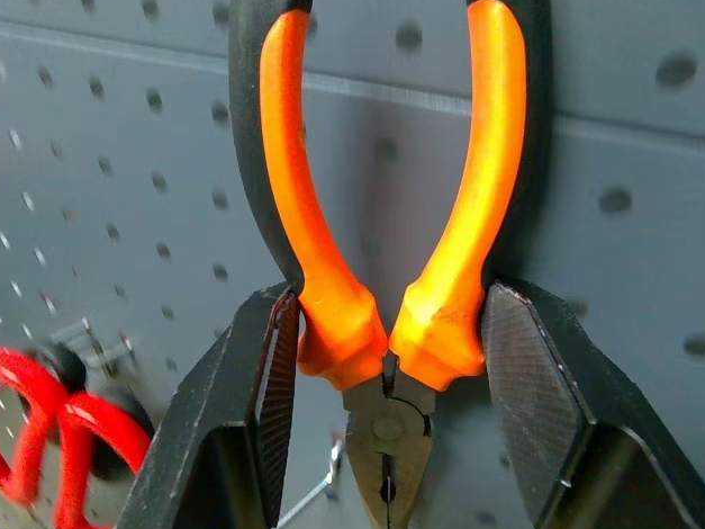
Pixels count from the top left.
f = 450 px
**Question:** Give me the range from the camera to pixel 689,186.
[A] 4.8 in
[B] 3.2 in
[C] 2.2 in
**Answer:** B

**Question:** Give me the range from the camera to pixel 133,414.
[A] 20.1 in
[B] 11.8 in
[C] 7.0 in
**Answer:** C

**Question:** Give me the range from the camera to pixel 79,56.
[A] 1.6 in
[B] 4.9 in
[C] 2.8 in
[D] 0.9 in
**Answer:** B

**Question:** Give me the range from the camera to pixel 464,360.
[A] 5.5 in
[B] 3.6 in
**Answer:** B

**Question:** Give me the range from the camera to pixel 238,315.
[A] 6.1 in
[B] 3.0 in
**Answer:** B

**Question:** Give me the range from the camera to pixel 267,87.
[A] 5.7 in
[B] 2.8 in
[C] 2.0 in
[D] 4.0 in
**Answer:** B

